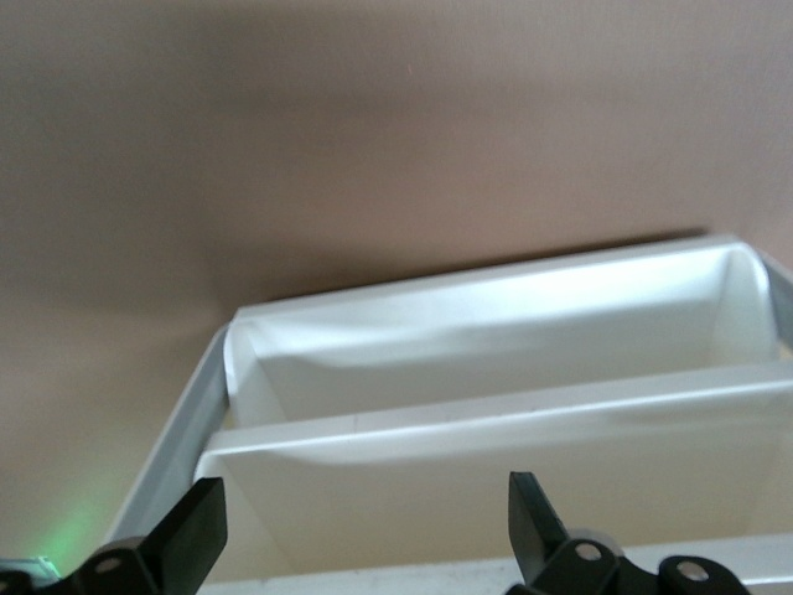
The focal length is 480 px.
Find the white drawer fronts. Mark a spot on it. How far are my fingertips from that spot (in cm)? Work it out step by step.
Where the fingertips would meet: at (370, 484), depth ≈ 16.4 cm
White drawer fronts: at (496, 335), depth ≈ 25.0 cm
Forward = object depth - fingertip depth = 25.0 - 16.4 = 8.6 cm
Right of the fingertips ≈ 6.0 cm
Down from the fingertips ≈ -4.5 cm
Total distance = √(forward² + right² + down²) = √(8.6² + 6.0² + (-4.5)²) = 11.4 cm
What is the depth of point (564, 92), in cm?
20.1
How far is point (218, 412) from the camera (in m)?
0.227
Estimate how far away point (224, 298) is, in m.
0.264
